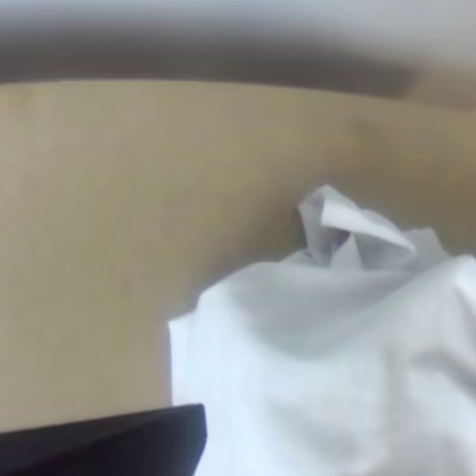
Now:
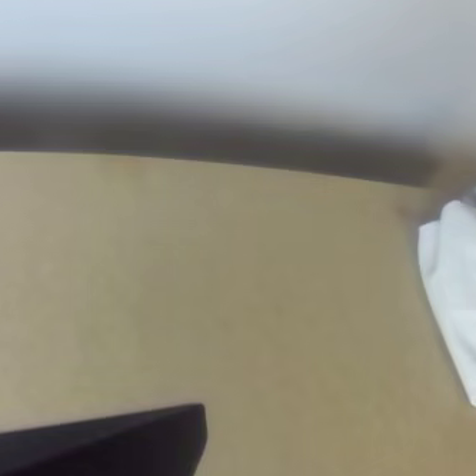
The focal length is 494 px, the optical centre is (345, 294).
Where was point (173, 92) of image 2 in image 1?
[89, 12]
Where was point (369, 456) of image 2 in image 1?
hidden
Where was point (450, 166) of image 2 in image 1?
[432, 78]
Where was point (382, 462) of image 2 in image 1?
hidden
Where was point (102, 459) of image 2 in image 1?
on the gripper
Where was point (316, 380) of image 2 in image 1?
hidden
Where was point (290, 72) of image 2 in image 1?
out of view
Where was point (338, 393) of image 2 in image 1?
hidden
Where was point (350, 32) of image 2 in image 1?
out of view
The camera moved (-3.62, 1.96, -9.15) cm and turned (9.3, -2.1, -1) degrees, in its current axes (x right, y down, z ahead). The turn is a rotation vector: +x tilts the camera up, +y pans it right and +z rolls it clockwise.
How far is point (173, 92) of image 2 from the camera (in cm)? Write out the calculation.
Match in image 1: (89, 12)
Lens distortion: too large to triangulate
Depth ≈ 55.1 cm
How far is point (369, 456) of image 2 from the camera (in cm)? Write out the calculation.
Match in image 1: hidden, so can't triangulate
Depth ≈ 37.9 cm
